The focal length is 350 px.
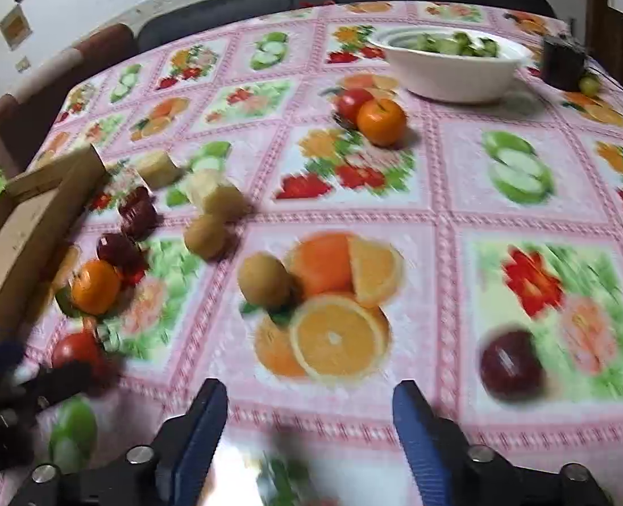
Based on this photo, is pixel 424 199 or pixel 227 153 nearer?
pixel 424 199

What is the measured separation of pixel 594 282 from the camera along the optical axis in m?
0.14

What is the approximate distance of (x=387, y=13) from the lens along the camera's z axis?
40.0 centimetres

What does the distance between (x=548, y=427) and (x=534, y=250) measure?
0.10m

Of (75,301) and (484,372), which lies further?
(75,301)

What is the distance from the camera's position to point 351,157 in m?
0.25

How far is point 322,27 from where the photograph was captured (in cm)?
40.8

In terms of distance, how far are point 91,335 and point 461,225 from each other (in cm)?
21.6

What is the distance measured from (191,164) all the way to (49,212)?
140 mm

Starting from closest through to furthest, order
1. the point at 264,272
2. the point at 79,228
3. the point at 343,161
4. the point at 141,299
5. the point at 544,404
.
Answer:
the point at 544,404, the point at 264,272, the point at 141,299, the point at 343,161, the point at 79,228

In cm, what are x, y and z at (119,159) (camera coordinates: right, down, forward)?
(-21.5, -11.2, 34.4)

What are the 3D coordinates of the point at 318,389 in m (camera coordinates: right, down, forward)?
(0.003, 0.058, 0.141)

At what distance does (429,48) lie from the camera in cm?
27.9

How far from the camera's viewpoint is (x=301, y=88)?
34.6cm

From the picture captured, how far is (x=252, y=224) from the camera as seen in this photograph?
220mm

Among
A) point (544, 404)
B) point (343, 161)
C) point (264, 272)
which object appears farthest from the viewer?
point (343, 161)

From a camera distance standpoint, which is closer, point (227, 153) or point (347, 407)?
point (347, 407)

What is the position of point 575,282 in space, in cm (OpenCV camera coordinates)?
(13.9, 1.1, 14.6)

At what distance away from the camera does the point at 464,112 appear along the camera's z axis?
262 mm

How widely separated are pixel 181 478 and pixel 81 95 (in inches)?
26.27

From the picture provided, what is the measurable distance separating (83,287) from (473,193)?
0.25 metres

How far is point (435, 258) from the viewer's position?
17.4 cm

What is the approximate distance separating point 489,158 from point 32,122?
1.56 meters
